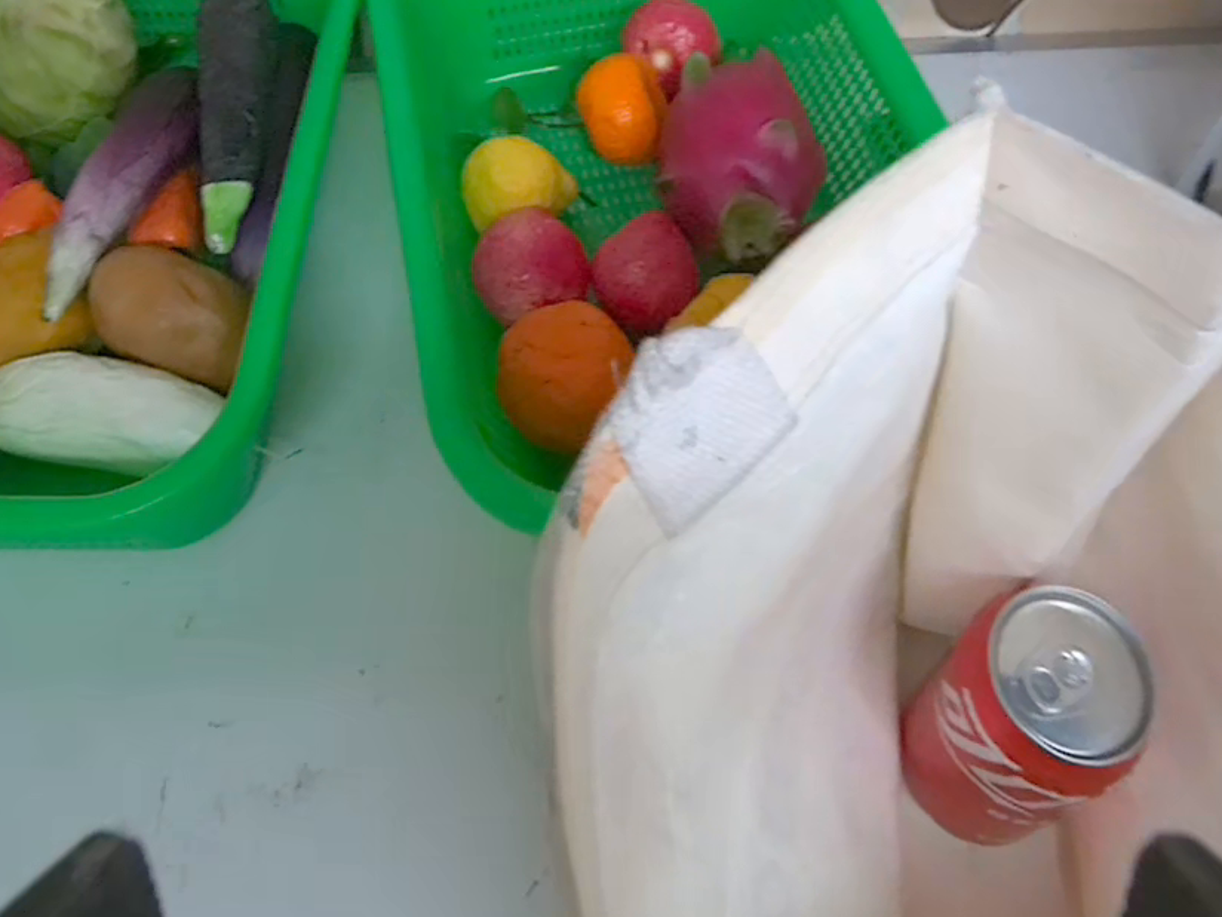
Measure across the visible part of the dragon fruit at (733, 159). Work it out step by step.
True span ≈ 7.9 cm
Endpoints: (663, 195), (808, 122)
Apparent span = √((808 − 663)² + (195 − 122)²) = 162 px
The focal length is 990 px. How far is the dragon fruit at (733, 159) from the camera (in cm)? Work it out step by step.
Depth = focal length × true span ÷ apparent span = 990 × 7.9 ÷ 162 = 48.3 cm
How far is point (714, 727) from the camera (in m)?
0.260
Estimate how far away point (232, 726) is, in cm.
41.6
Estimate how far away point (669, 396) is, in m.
0.206
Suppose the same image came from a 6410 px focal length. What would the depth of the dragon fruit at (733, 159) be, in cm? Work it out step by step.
Depth = focal length × true span ÷ apparent span = 6410 × 7.9 ÷ 162 = 312.6 cm
